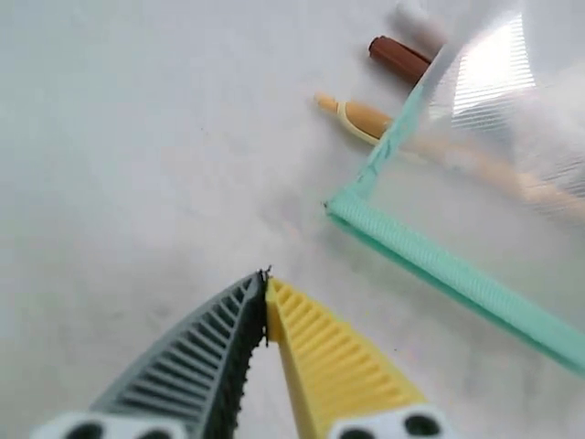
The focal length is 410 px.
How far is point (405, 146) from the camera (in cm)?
19.1
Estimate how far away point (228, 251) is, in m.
0.19
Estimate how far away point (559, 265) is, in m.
0.17
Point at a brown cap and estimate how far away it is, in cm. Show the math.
Position in the image: (400, 58)
Endpoints: (372, 40), (423, 74)
Size in the image = √((423 − 372)² + (74 − 40)²) = 61 px
Physical size ≈ 2.9 cm
Depth = focal length × physical size / size in the image = 410 × 2.9 / 61 = 19.5 cm
